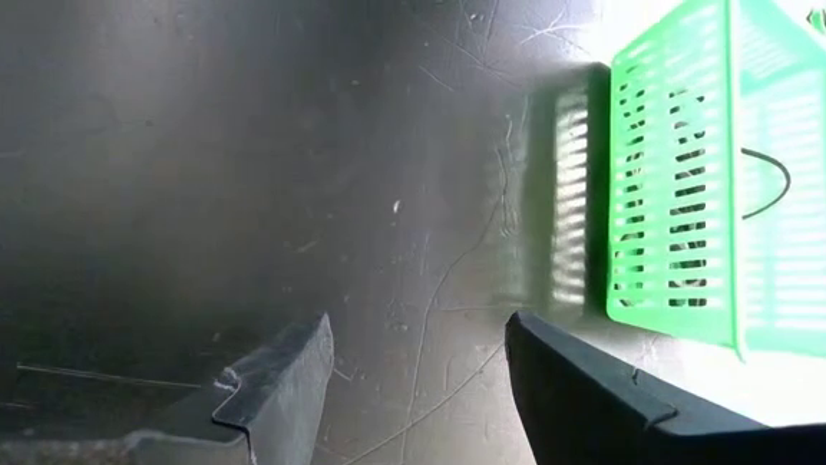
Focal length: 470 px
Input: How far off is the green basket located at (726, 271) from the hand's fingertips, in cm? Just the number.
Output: 12
